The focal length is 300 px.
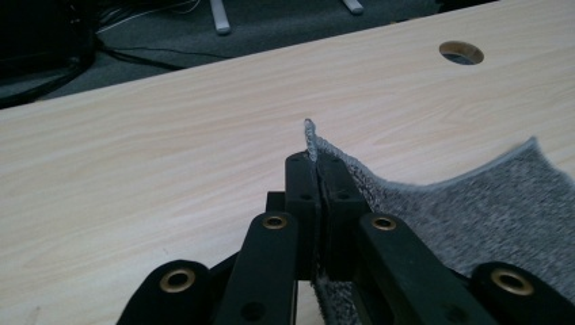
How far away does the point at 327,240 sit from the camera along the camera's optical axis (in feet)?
0.266

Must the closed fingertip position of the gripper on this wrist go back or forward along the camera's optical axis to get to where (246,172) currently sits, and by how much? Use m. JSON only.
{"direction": "forward", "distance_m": 0.131}

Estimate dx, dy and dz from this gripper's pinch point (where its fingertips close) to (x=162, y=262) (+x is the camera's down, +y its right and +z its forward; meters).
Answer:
(0.061, -0.096, 0.087)

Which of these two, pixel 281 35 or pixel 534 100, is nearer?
pixel 534 100

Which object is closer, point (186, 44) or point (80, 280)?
point (80, 280)

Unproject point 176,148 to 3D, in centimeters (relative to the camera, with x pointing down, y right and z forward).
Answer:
(-1.3, -9.8, 26.1)

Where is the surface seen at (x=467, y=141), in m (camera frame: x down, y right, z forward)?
(-0.019, 0.162, 0.264)

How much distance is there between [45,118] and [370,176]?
12.27 inches

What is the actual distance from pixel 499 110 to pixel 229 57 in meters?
1.286

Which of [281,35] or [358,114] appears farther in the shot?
[281,35]

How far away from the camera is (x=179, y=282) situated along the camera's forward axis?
0.060 meters

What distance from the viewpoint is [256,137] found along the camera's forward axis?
0.268 meters

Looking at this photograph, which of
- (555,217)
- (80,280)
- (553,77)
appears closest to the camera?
(80,280)

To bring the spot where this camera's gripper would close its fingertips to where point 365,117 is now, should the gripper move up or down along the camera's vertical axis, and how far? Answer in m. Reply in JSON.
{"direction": "up", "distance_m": 0.051}

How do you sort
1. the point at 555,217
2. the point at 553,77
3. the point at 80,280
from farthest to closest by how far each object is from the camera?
the point at 553,77 > the point at 555,217 > the point at 80,280

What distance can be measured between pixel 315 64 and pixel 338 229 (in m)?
0.287

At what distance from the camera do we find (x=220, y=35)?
150.3 cm

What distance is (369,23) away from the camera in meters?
1.564

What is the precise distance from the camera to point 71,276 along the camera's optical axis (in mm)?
195

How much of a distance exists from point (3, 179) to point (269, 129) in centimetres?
22.5

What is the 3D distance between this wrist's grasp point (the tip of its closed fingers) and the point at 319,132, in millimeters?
163

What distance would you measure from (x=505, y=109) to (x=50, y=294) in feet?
1.332

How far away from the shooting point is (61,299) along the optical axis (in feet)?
0.612

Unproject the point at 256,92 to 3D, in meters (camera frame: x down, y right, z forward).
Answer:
(-0.072, -0.032, 0.305)

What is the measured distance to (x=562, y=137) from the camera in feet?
0.873

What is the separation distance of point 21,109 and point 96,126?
0.089 m

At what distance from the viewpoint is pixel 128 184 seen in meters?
0.238
